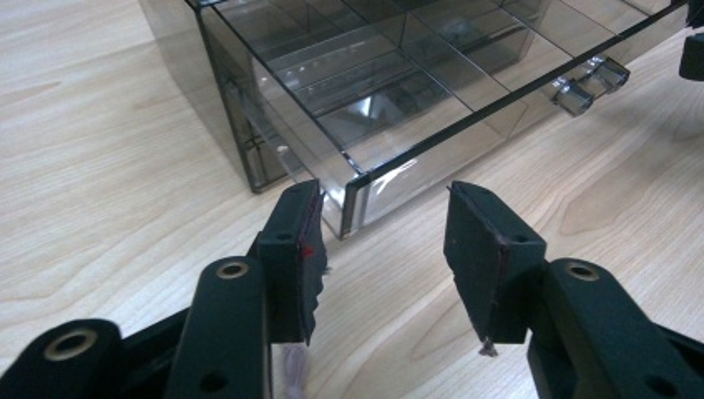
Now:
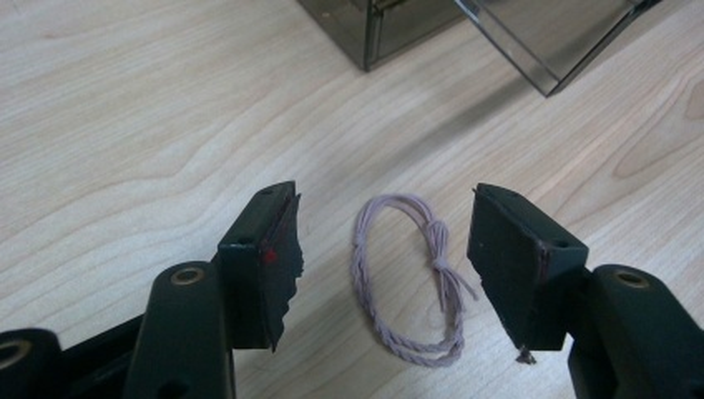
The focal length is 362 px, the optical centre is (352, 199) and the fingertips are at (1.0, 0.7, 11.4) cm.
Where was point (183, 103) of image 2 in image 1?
[80, 224]
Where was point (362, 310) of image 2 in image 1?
out of view
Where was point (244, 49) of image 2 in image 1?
[152, 172]
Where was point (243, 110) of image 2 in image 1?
[135, 230]
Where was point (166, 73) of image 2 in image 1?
[73, 195]
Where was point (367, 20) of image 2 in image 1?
[242, 154]
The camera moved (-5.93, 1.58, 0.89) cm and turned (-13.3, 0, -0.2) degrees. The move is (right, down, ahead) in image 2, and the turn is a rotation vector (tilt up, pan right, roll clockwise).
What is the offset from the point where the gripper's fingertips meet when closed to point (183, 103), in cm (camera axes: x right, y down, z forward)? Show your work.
In image 1: (80, 224)
Lens distortion: small
With the camera's turn undone = (80, 224) rotated by (13.3, 0, 0.2) degrees = (77, 138)
Parallax in x = 77 − 183 = -106 px
Pixels from centre = 77 − 352 = -275 px
Depth = (focal length × move right − pixels from centre × move ahead) ÷ parallax = (362 × (-5.93) − (-275) × 0.89) ÷ (-106) = (-2146.66 − (-244.75)) ÷ (-106) = -1901.91 ÷ (-106) = 17.9 cm
Right of the camera = (x − centre x) × depth ÷ focal length = (183 − 352) × 17.9 ÷ 362 = -8.4 cm
Down from the camera = (y − centre y) × depth ÷ focal length = (103 − 199) × 17.9 ÷ 362 = -4.7 cm
Offset = (right, down, depth) − fingertips = (-8.4, -4.7, 17.9) − (1.0, 0.7, 11.4) = (-9.4, -5.4, 6.5) cm
Would closing now pinch that exact spot? no
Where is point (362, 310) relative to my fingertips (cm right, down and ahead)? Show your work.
In image 1: out of view, so can't triangulate
Depth ≈ 14.3 cm
Right of the camera = (x − centre x) × depth ÷ focal length = (362 − 352) × 14.3 ÷ 362 = 0.4 cm
Down from the camera = (y − centre y) × depth ÷ focal length = (310 − 199) × 14.3 ÷ 362 = 4.4 cm
Offset = (right, down, depth) − fingertips = (0.4, 4.4, 14.3) − (1.0, 0.7, 11.4) = (-0.6, 3.7, 2.9) cm
Would closing now pinch that exact spot? no
